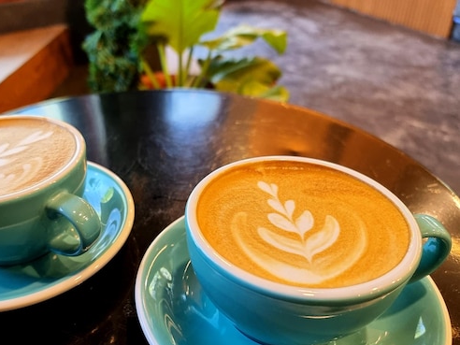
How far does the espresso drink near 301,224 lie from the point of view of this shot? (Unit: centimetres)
35
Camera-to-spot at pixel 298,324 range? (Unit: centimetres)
31
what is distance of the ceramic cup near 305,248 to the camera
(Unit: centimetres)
33
